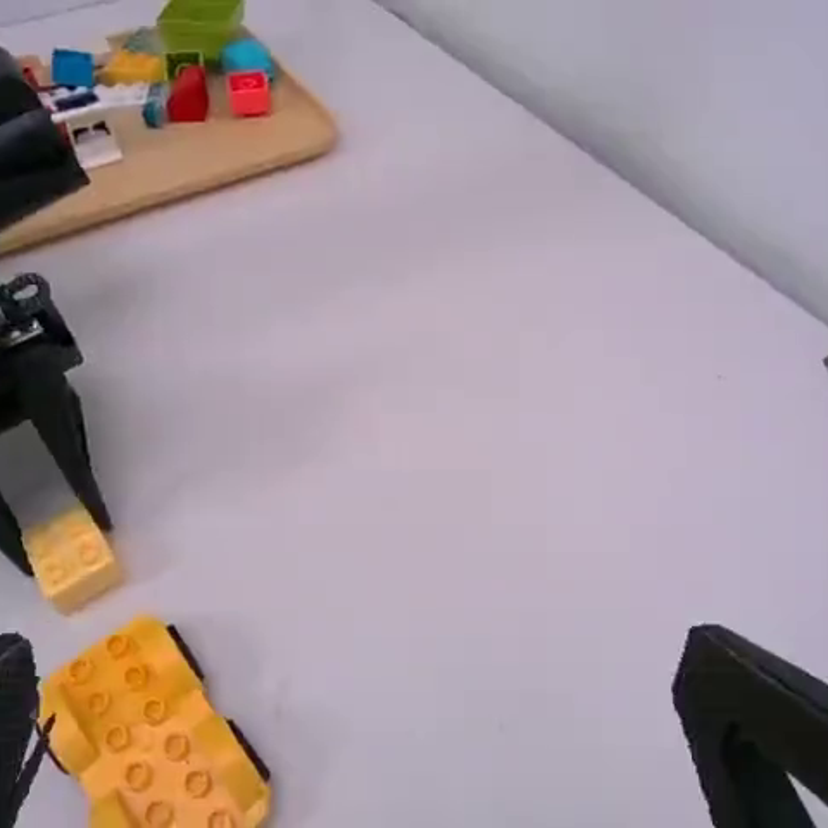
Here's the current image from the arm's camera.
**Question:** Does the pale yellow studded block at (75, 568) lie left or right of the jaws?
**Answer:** Left, I think.

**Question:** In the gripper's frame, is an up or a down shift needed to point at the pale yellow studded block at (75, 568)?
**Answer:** It's down.

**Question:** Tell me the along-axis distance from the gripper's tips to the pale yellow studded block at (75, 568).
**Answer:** Looks like 165 millimetres.

